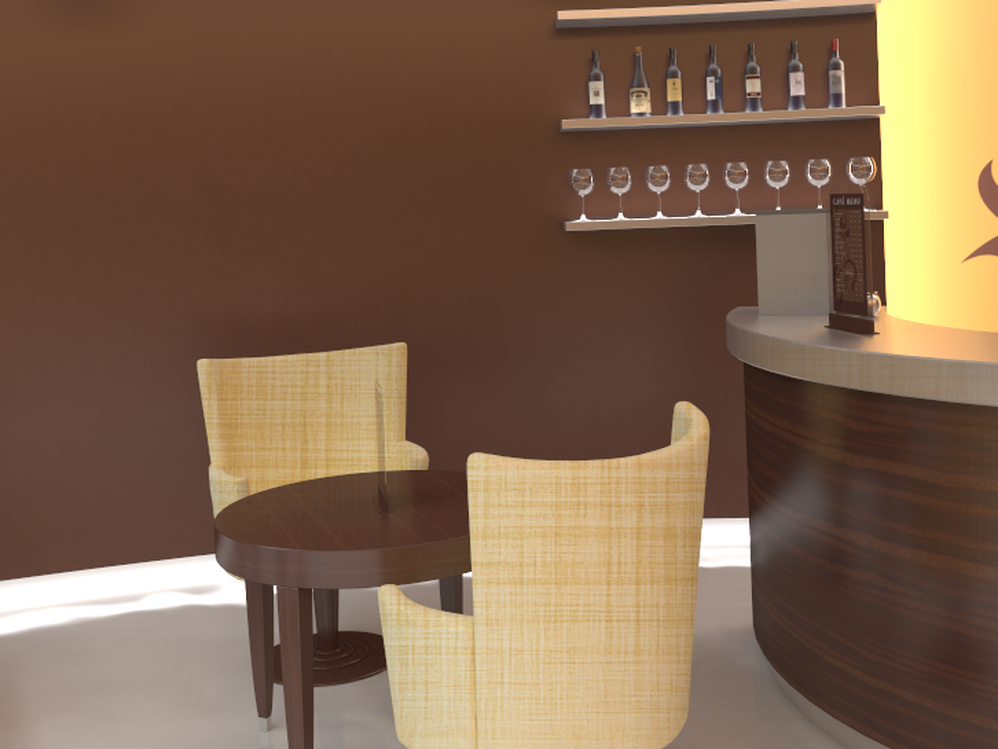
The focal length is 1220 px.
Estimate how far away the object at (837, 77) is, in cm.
505.1
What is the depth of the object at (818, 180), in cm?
507.5
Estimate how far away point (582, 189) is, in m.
5.08
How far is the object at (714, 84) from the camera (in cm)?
511.7
